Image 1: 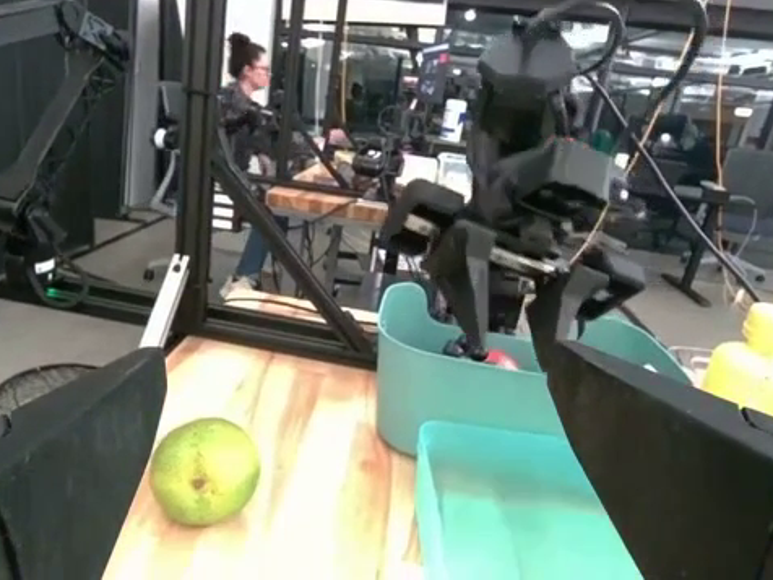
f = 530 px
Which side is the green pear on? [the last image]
left
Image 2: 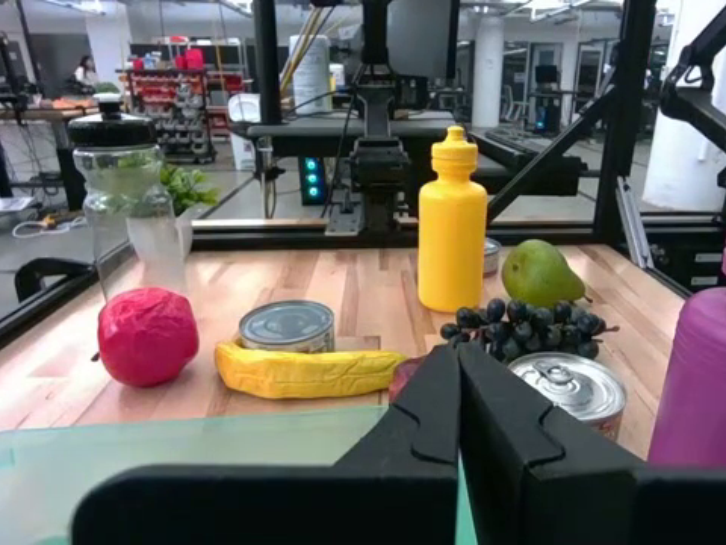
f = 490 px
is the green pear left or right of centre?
right
